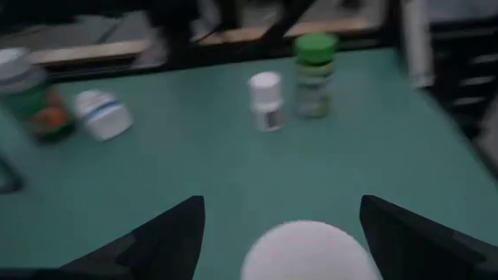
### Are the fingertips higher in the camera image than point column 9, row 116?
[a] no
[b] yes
a

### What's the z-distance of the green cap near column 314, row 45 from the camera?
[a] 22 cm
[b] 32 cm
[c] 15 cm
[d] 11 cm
b

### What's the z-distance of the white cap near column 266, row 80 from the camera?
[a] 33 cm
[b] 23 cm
a

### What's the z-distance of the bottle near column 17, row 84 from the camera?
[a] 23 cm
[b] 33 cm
b

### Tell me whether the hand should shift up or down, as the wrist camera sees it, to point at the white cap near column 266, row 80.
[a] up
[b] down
a

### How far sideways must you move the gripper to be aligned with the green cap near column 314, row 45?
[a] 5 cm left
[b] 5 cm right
b

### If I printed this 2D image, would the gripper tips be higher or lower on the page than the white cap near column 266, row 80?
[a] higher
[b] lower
b

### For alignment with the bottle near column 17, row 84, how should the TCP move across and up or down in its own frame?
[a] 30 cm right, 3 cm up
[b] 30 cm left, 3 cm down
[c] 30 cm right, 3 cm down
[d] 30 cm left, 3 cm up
d

